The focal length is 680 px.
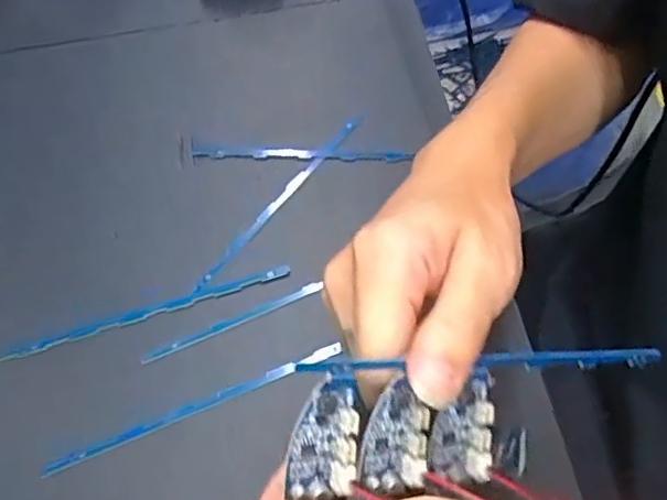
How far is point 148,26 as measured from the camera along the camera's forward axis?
458 millimetres

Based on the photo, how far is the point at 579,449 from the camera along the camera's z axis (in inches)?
15.00

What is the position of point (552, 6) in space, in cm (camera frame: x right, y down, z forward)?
(11.8, -13.2, 36.4)

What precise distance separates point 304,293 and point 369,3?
227mm

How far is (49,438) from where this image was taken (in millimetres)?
376

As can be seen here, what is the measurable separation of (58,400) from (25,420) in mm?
21

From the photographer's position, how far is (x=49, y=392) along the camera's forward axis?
1.234 feet

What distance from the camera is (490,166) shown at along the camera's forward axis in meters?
0.28

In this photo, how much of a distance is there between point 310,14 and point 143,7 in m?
0.11

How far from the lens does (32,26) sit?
45.5cm

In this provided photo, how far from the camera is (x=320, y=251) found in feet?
1.23

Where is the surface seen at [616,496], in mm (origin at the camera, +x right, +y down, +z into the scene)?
(155, 135, 371)

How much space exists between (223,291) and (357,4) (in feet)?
0.76

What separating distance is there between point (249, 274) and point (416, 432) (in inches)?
6.63

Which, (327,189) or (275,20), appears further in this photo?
(275,20)

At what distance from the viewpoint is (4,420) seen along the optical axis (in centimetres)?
37.2

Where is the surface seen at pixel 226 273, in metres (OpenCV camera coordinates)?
(-0.058, 0.013, 0.368)

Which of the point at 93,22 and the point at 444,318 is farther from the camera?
the point at 93,22

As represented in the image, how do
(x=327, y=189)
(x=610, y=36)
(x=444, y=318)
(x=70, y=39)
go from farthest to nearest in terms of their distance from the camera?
(x=70, y=39)
(x=327, y=189)
(x=610, y=36)
(x=444, y=318)

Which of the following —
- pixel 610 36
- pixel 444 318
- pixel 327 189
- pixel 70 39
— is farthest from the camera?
pixel 70 39

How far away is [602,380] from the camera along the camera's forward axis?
38.2 cm

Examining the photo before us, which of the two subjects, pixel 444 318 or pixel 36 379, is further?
pixel 36 379
